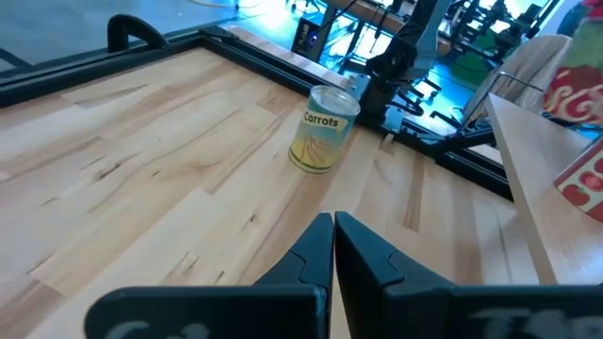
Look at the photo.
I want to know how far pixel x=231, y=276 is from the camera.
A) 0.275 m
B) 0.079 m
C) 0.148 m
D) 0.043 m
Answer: A)
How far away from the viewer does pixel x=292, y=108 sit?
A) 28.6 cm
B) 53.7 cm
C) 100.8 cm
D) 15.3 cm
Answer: B)
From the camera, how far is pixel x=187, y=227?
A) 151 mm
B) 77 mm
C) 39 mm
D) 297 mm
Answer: D)
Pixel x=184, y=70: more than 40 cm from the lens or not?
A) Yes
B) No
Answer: A)
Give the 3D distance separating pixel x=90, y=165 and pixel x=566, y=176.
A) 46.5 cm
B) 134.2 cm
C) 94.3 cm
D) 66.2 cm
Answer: A)
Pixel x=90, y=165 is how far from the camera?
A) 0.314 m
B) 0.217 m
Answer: A)
